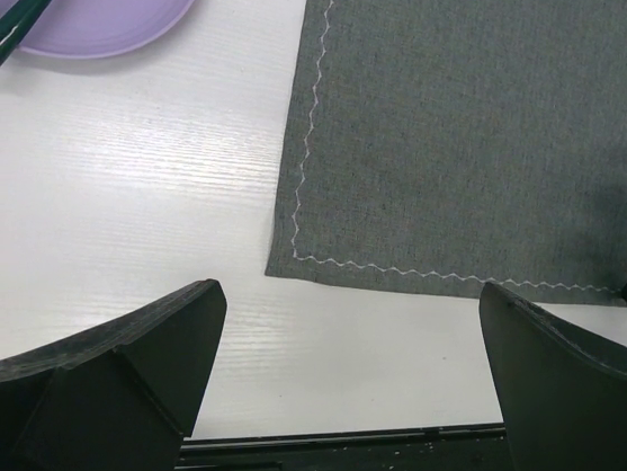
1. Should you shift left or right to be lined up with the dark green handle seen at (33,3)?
With respect to the fingers, the dark green handle seen at (33,3) is located on the left.
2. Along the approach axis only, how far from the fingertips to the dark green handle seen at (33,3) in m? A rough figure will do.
Depth-wise, along the approach, the dark green handle seen at (33,3) lies in front of the fingers by 0.22 m.
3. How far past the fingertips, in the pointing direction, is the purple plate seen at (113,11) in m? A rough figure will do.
Along the gripper's pointing direction, the purple plate seen at (113,11) lies ahead of the fingertips by 0.26 m.
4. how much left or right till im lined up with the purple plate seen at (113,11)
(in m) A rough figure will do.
To be in line with the purple plate seen at (113,11), the fingertips should slide 0.19 m to the left.
